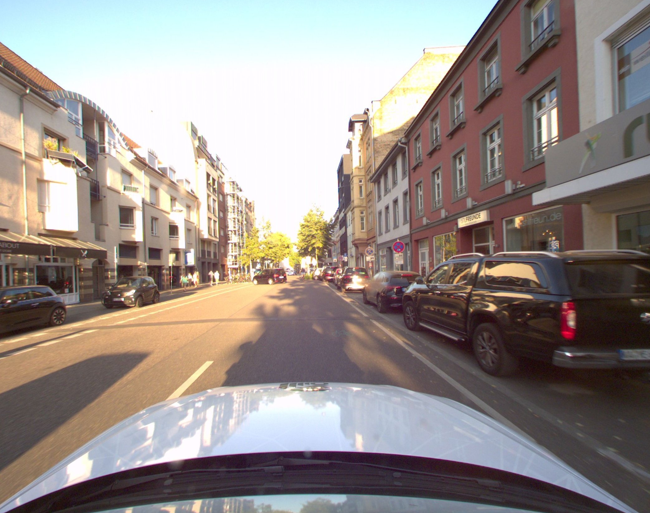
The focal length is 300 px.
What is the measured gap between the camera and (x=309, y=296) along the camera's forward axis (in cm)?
1616

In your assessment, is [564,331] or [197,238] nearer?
[564,331]

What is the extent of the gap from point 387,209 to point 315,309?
1692cm

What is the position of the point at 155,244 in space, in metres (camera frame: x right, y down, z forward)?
(-15.00, -1.00, 25.32)

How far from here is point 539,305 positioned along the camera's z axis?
3735 mm

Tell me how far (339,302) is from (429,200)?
793cm

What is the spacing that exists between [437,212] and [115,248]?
20614 mm

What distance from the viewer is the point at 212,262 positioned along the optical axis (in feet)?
135

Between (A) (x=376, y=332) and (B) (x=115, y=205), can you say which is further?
(B) (x=115, y=205)

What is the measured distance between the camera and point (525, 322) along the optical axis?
12.9ft

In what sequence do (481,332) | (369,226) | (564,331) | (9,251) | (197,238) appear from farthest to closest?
(197,238)
(369,226)
(9,251)
(481,332)
(564,331)

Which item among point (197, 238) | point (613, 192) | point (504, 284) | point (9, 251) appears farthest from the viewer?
point (197, 238)

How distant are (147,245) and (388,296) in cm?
2202

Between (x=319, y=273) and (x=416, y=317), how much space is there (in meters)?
32.1

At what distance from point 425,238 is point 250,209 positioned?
60.2 metres

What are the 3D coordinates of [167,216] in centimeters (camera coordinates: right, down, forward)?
(-1532, -380, 2806)

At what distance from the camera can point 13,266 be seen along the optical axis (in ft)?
41.1

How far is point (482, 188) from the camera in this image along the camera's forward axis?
12.1 meters

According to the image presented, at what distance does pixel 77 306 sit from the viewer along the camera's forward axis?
14.8 meters

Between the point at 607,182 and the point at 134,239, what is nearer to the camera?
the point at 607,182

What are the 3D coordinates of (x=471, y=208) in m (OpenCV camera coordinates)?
(5.81, -1.87, 12.80)

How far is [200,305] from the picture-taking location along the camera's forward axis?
538 inches

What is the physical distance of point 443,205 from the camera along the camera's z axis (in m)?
15.5
